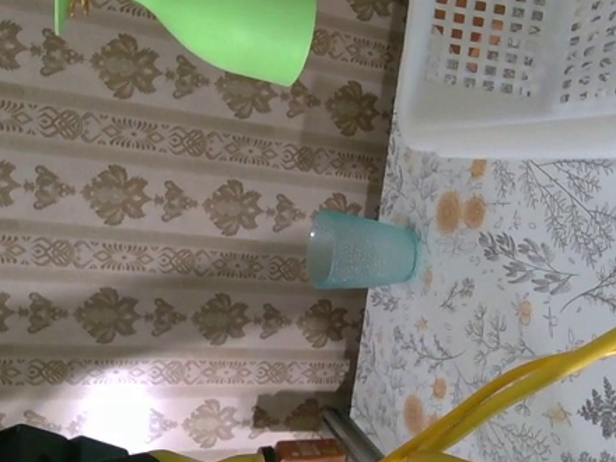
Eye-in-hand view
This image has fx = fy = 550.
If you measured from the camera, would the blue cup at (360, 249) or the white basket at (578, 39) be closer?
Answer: Looks like the white basket.
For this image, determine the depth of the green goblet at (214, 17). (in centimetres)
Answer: 38 cm.
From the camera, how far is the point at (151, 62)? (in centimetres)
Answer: Its depth is about 62 cm.
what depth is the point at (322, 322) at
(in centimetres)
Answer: It's 73 cm away.
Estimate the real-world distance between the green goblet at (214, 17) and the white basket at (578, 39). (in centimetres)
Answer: Around 25 cm, point to point.
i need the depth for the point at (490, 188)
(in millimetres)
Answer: Its depth is about 451 mm.
